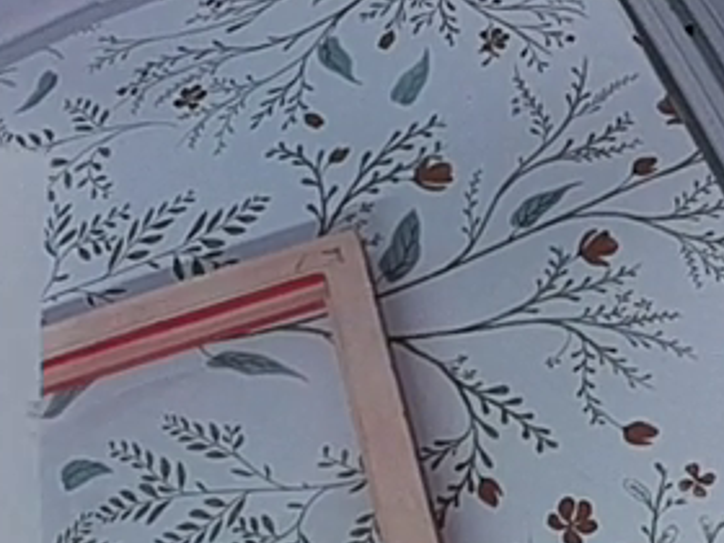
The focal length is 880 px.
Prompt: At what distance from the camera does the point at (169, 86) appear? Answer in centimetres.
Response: 41.4

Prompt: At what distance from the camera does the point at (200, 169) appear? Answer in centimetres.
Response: 38.6

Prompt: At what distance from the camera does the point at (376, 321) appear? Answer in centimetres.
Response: 31.5

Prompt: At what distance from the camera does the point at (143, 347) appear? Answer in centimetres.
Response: 34.7

